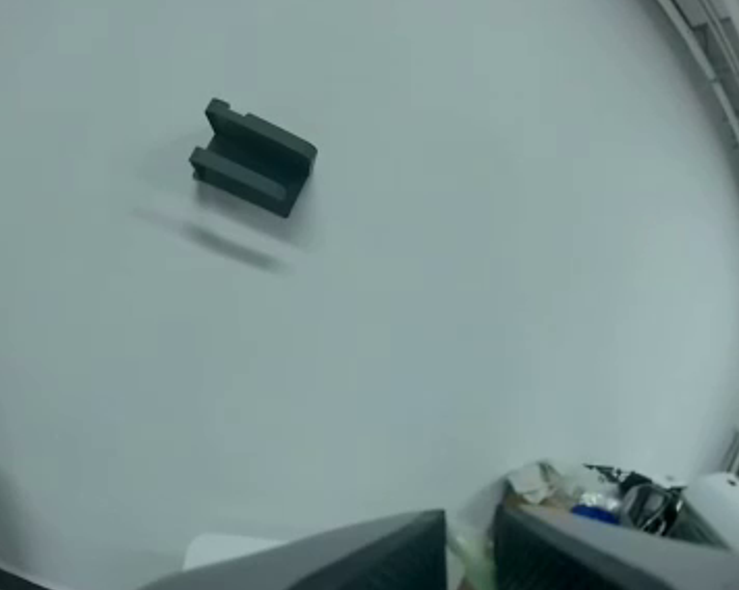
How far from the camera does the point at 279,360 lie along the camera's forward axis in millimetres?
573

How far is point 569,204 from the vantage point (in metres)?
0.697

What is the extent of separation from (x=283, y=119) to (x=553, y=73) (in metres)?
0.671

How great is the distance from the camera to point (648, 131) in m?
0.774

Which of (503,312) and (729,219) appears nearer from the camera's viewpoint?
(503,312)

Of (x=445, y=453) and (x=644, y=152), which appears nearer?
(x=445, y=453)

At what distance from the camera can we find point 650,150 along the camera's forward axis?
780 mm

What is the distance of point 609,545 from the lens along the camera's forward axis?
0.048 m

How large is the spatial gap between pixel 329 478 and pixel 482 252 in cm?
58.6

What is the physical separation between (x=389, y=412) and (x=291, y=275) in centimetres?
32.8

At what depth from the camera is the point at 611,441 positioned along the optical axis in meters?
0.807

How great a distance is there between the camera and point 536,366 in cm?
69.9

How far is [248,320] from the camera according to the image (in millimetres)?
560

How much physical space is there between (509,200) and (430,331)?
34.8 cm

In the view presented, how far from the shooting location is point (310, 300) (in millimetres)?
581

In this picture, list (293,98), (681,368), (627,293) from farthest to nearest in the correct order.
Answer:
(681,368), (627,293), (293,98)

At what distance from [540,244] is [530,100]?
35.9cm

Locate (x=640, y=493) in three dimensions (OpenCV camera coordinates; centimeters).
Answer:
(61.3, 45.4, 44.7)

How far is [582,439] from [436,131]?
38.30 inches

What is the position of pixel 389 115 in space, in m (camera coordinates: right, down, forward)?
(0.023, -0.347, 0.591)

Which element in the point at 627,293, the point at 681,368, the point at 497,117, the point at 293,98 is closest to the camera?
the point at 293,98

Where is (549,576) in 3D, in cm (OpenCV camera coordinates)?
(4.5, 7.8, 5.5)

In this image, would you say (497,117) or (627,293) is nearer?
(497,117)
